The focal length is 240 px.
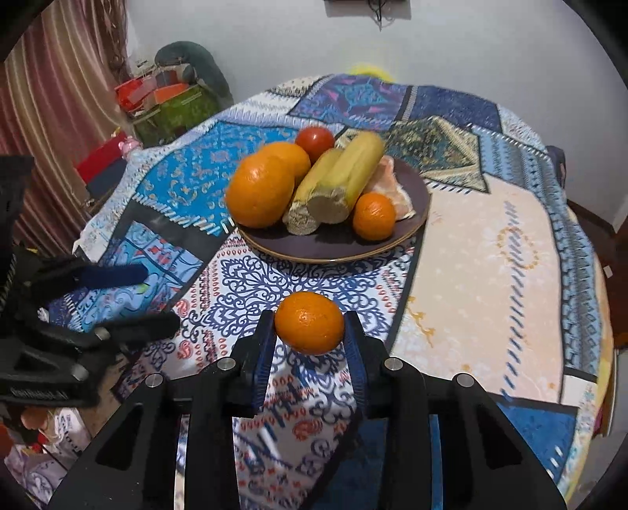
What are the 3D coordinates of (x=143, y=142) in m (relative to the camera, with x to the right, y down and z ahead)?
(-1.092, -0.778, 1.207)

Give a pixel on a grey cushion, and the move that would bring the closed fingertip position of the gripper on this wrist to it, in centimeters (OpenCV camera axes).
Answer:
(204,64), offset (-61.0, -119.3, 86.3)

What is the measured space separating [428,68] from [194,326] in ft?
4.37

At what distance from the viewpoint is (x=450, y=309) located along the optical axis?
0.508ft

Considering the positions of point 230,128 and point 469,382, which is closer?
point 469,382

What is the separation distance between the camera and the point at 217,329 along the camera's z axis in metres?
0.17

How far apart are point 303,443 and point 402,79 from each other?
1.36m

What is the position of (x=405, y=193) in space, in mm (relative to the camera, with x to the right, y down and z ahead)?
(91, -61, 206)

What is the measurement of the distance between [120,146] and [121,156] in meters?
0.06

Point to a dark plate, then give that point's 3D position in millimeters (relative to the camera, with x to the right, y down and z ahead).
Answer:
(345, 251), at (29, -6, 181)

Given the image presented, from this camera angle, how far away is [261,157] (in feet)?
0.60

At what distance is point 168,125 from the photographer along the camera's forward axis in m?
1.07

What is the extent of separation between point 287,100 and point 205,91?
3.926ft

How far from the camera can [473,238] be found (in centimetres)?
18.6

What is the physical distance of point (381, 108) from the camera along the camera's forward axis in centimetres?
39.7

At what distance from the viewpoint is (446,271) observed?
0.17 meters

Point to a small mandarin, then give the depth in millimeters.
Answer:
(373, 217), 168 millimeters

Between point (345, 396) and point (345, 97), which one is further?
point (345, 97)

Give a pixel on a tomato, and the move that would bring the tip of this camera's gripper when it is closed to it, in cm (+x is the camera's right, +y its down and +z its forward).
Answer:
(314,142), offset (0.8, -16.8, 12.1)

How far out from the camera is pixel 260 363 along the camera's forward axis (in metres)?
0.08

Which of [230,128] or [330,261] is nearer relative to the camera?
[330,261]
